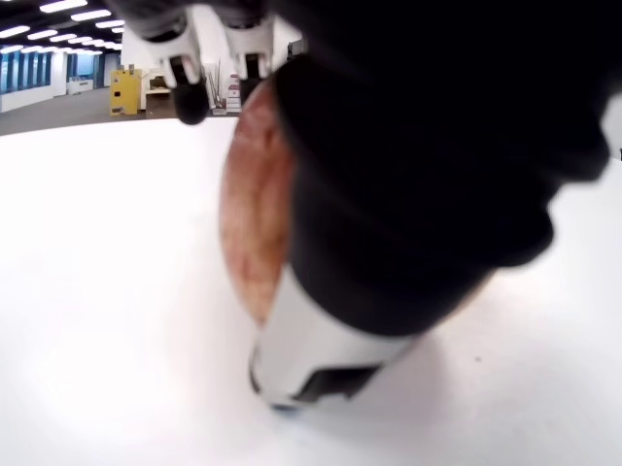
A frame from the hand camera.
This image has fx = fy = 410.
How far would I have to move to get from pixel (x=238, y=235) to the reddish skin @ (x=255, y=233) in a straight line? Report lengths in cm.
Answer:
Straight line: 0.5 centimeters.
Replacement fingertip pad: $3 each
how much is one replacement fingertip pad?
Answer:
One replacement fingertip pad costs $3.
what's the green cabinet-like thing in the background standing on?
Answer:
It's yellow, not green; it's on the floor.
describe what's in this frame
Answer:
A black and white robotic hand is in front of a rounded, mottled reddish-brown object over a white surface, with a large indoor space behind.
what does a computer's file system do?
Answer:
It organizes how files are stored, named and found on a drive.
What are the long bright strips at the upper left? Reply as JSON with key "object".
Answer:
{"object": "ceiling lights"}
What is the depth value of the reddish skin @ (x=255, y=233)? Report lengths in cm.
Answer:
It's roughly 8.6 centimeters from the lens.
